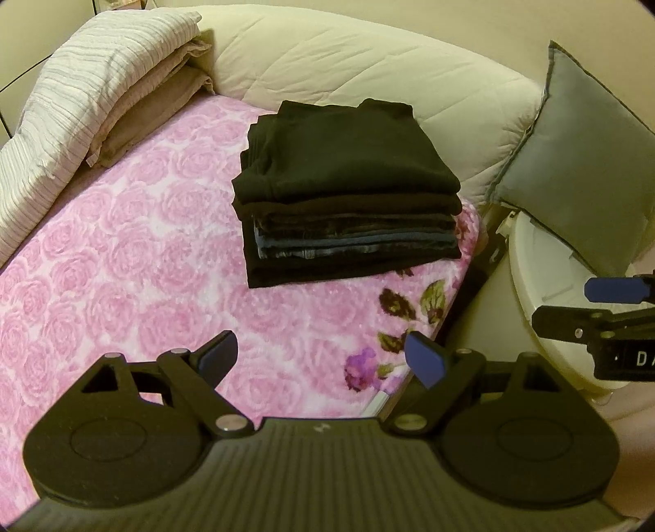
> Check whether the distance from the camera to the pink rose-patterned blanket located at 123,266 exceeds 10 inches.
yes
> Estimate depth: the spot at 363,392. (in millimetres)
about 377 millimetres
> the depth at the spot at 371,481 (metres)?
about 0.048 metres
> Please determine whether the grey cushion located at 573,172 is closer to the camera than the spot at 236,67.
yes
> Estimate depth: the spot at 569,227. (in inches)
about 18.4 inches
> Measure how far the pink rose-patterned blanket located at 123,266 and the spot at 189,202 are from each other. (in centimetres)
about 18.5 centimetres
